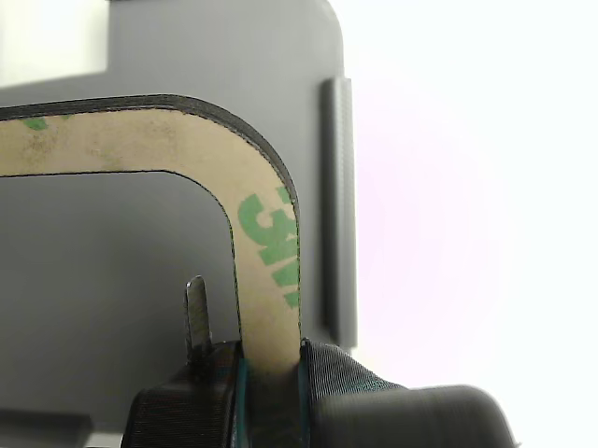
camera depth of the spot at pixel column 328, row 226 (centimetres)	21.6
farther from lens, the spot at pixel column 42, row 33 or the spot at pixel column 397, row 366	spot at pixel column 397, row 366
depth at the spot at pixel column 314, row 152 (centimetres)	21.6
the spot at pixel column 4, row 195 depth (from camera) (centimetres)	22.5
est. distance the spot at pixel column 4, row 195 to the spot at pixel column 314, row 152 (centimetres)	12.2
